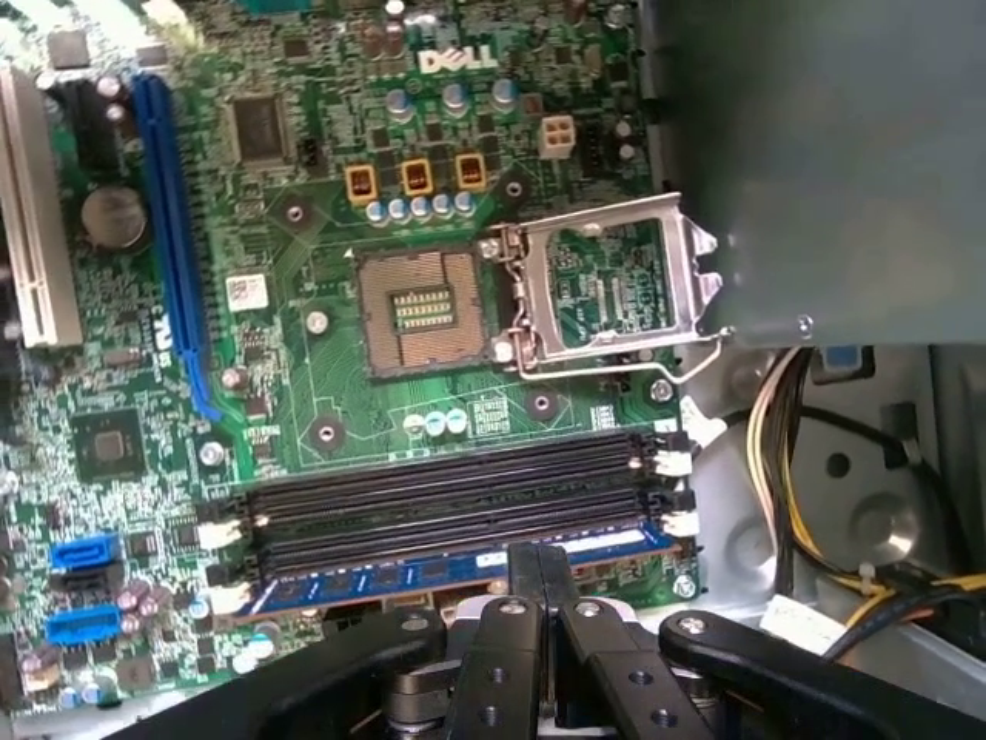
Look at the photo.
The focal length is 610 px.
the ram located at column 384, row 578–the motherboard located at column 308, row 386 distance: 69 mm
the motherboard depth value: 208 mm
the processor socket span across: 40 mm
